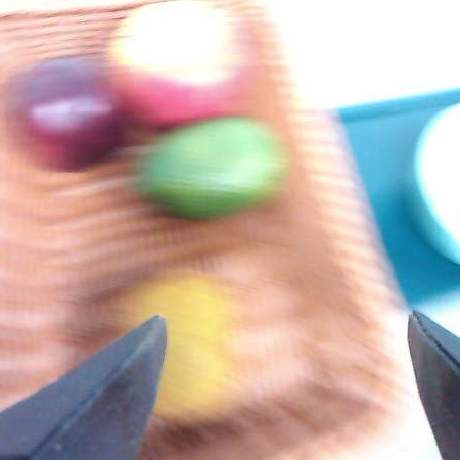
What's the z-distance of the dark purple fruit near (66,106) from the camera?
=> 24.4 cm
What's the z-distance of the green fruit near (216,168) from the camera?
=> 25.2 cm
I'm aiming for the green fruit near (216,168): left or right from here?
=> Left
